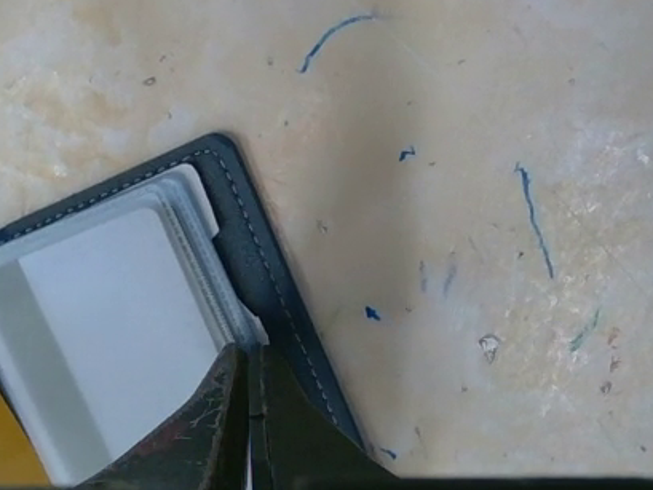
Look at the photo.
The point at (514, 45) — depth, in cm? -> 14
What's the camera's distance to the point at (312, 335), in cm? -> 15
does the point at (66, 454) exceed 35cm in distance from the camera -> no
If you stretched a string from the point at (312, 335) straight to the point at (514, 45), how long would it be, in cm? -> 7
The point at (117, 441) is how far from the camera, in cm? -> 16
